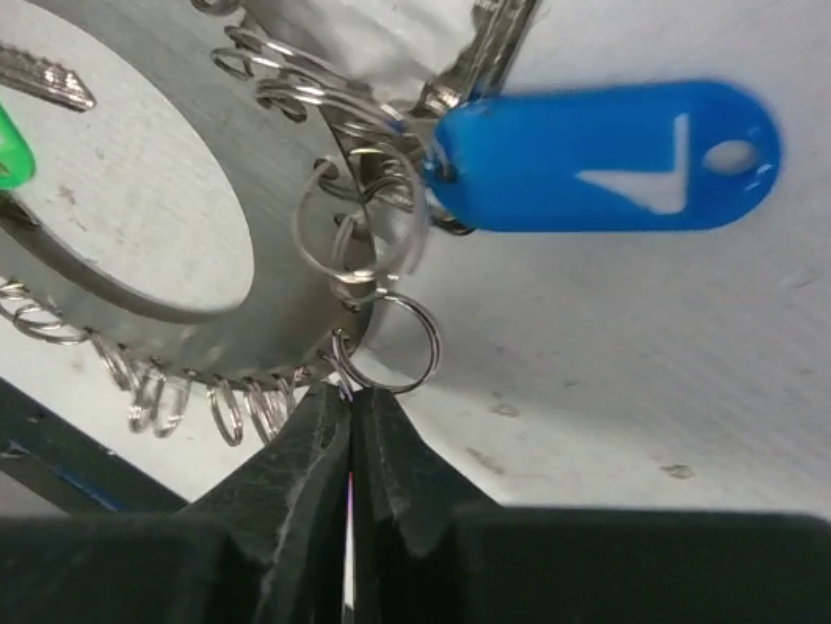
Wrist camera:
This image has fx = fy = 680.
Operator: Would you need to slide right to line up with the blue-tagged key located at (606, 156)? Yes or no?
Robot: Yes
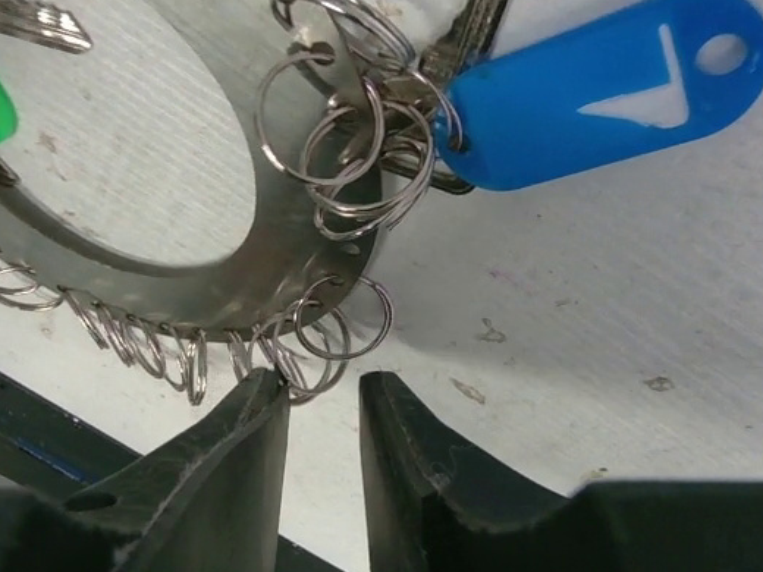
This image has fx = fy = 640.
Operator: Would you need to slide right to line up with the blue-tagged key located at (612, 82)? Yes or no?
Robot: Yes
